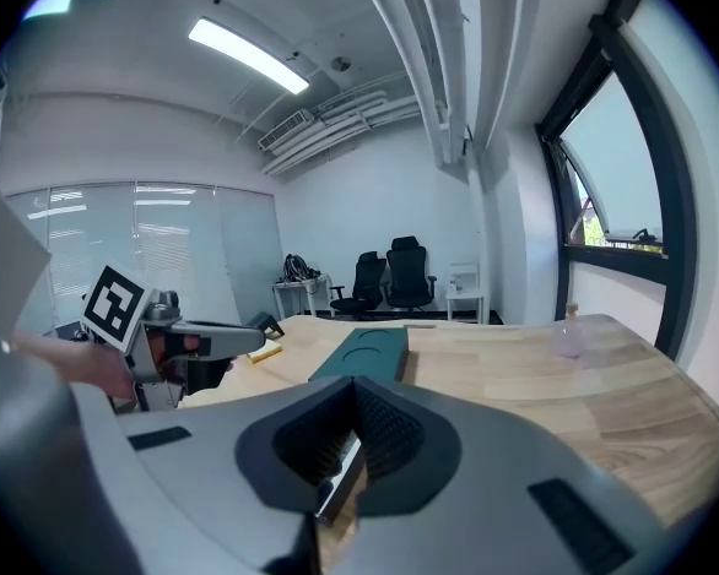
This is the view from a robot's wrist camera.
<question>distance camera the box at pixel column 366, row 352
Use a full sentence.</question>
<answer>The depth at the box at pixel column 366, row 352 is 0.39 m.</answer>
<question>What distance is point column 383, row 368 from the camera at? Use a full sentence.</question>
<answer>Point column 383, row 368 has a depth from the camera of 0.32 m.</answer>
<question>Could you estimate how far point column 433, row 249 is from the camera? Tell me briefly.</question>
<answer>Point column 433, row 249 is at a depth of 2.32 m.</answer>
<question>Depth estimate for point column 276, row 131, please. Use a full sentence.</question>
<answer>From the viewpoint of this photo, point column 276, row 131 is 2.01 m away.</answer>
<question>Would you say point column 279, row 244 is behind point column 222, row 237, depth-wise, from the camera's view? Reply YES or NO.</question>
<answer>YES.</answer>
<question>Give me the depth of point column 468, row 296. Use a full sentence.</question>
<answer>Along the camera's viewing axis, point column 468, row 296 is 1.84 m out.</answer>
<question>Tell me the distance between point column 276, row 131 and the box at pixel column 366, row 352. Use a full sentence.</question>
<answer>The estimated distance from the box at pixel column 366, row 352 to point column 276, row 131 is 3.07 m.</answer>
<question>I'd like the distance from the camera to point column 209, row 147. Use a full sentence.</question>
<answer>From where the picture was taken, point column 209, row 147 is about 1.85 m away.</answer>
